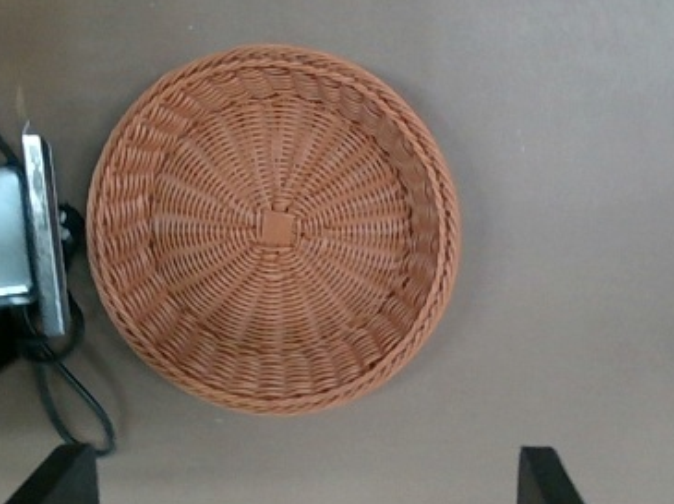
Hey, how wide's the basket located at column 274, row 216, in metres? 0.286 metres.
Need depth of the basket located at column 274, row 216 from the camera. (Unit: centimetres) 59.2 centimetres.
